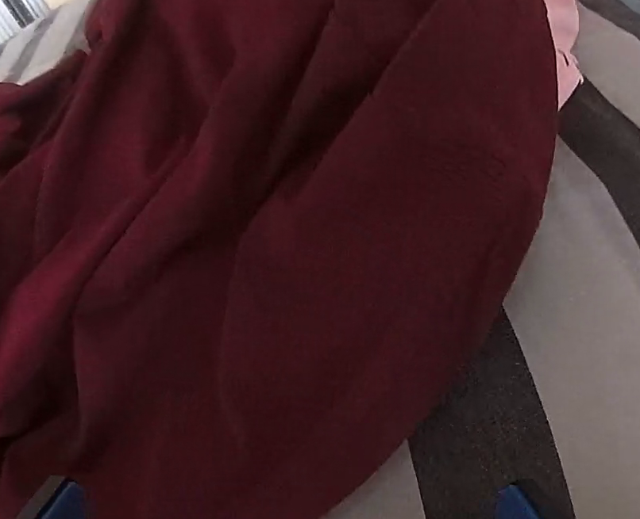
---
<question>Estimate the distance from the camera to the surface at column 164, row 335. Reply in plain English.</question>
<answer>Its depth is about 14.4 centimeters.</answer>
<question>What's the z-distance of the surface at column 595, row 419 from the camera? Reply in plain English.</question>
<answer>Roughly 12.5 centimeters from the viewpoint.</answer>
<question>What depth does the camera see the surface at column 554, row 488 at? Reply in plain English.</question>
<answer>11.7 centimeters.</answer>
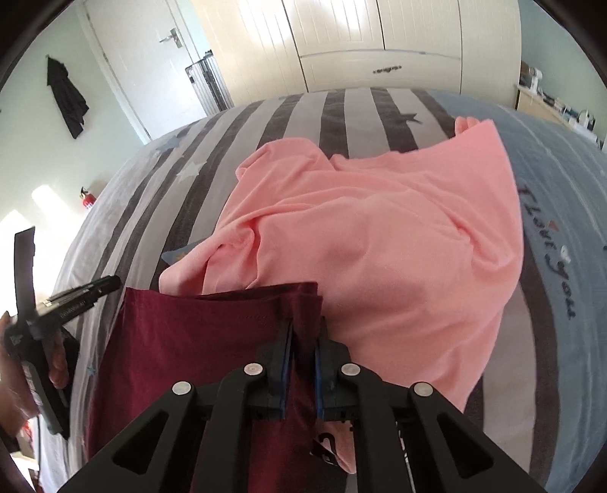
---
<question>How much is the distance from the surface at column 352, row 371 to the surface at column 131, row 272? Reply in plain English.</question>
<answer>Around 29.0 centimeters.</answer>
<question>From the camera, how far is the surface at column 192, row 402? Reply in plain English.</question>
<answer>The surface at column 192, row 402 sits about 5.5 centimeters away.</answer>
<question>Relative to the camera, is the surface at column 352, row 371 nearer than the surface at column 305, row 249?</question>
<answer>yes</answer>
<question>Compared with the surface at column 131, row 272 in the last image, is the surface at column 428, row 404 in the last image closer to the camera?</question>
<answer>yes</answer>
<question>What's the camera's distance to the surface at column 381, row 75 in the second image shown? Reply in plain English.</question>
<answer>Looks like 75.5 centimeters.</answer>
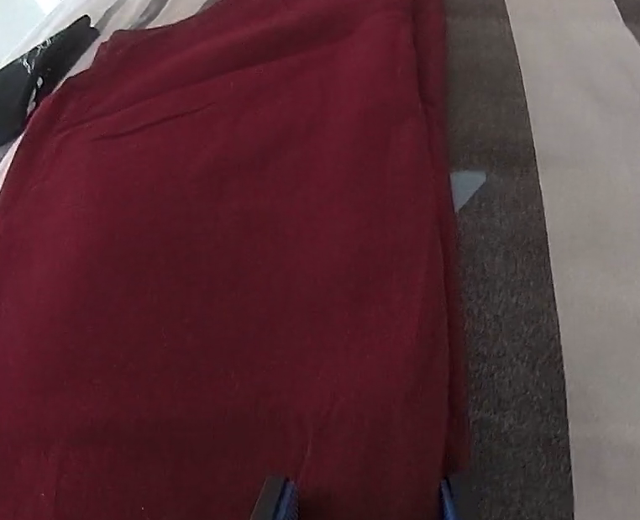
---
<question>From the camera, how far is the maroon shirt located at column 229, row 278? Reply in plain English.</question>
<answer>Somewhere near 17.2 centimeters.</answer>
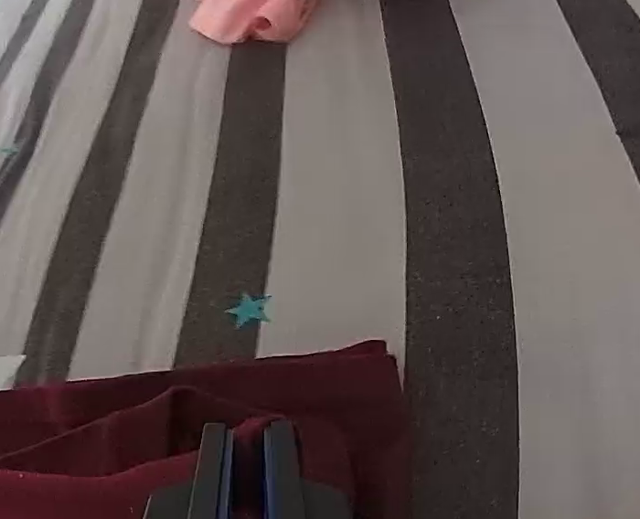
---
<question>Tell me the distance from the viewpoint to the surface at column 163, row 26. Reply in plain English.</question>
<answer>39.0 centimeters from the camera.</answer>
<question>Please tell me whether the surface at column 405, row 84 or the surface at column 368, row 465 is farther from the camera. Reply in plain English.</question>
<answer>The surface at column 405, row 84, by depth.</answer>
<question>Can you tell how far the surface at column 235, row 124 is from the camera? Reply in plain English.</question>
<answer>Roughly 30.0 centimeters.</answer>
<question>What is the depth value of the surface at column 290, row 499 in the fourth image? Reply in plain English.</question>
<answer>Roughly 8.6 centimeters from the viewpoint.</answer>
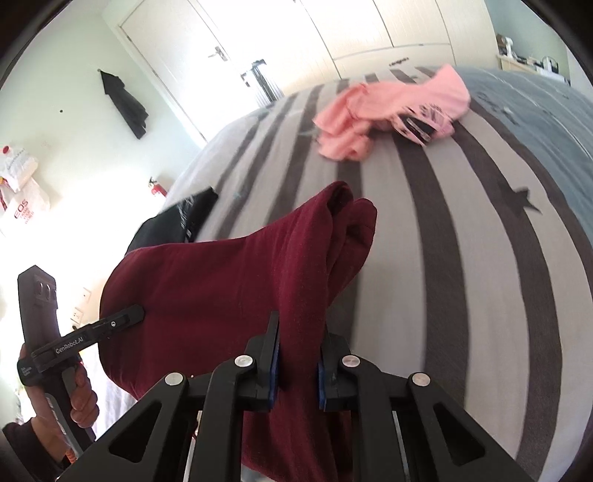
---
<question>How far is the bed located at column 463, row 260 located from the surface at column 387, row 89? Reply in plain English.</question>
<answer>Estimated: 30.9 centimeters.</answer>
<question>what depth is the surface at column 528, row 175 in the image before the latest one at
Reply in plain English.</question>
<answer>It's about 22.0 centimeters away.</answer>
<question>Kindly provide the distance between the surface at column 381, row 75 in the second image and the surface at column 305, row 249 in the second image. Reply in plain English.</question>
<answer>I get 106.8 centimeters.</answer>
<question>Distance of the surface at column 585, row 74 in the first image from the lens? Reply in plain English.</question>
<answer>The depth is 21.8 centimeters.</answer>
